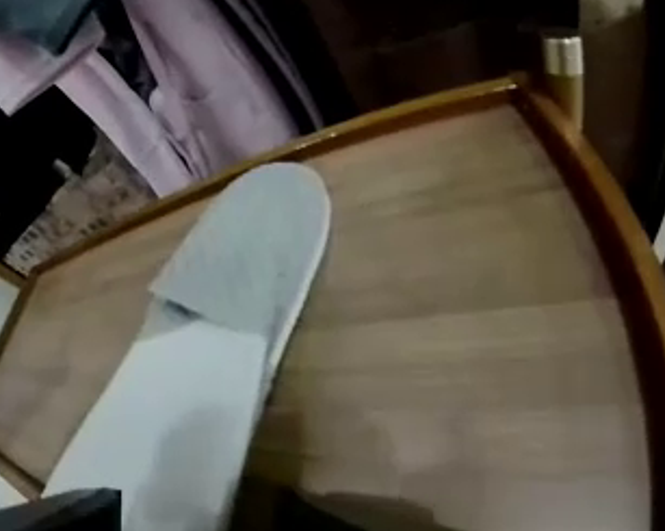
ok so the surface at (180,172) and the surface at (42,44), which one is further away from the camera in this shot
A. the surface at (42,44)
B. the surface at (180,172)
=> B
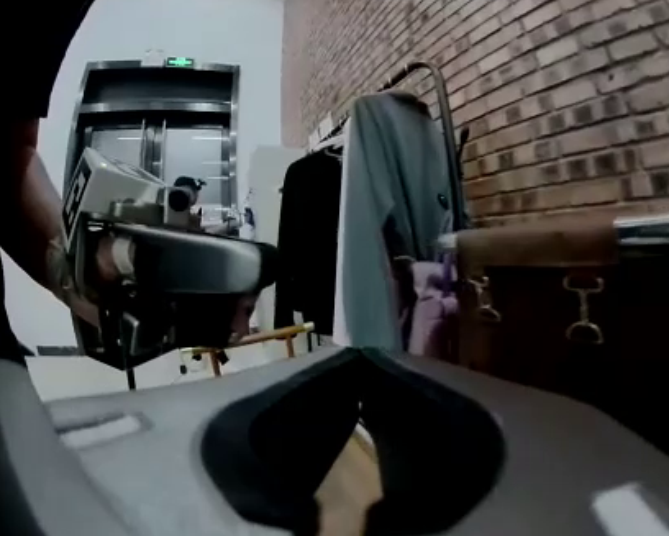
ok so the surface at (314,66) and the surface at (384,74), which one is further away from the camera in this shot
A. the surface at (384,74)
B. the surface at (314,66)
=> B
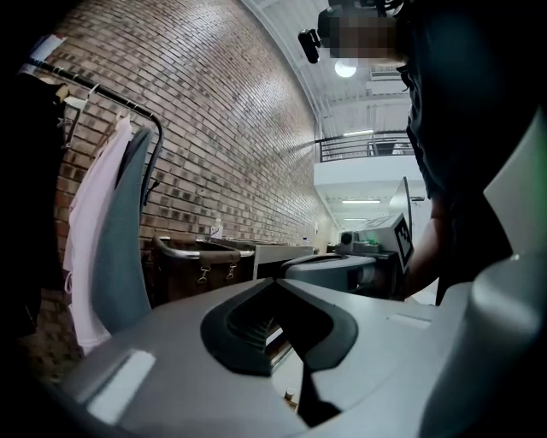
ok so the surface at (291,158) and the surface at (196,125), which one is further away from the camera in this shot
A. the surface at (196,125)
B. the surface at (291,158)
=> B
